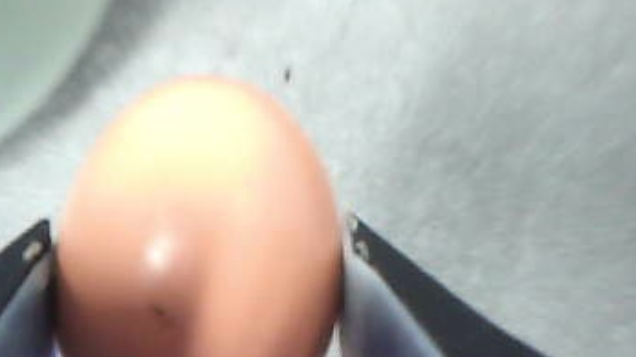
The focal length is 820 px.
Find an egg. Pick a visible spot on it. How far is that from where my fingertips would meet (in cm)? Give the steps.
Where the fingertips would meet: at (197, 240), depth ≈ 13.4 cm
Egg: at (197, 231), depth ≈ 10.5 cm
Ahead = object depth - fingertip depth = 10.5 - 13.4 = -2.9 cm
Right of the fingertips ≈ 0.0 cm
Down from the fingertips ≈ -0.7 cm
Total distance = sqrt(ahead^2 + right^2 + down^2) = sqrt((-2.9)^2 + 0.0^2 + (-0.7)^2) = 3.0 cm
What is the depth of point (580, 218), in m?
0.298
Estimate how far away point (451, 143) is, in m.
0.311
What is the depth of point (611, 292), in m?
0.289
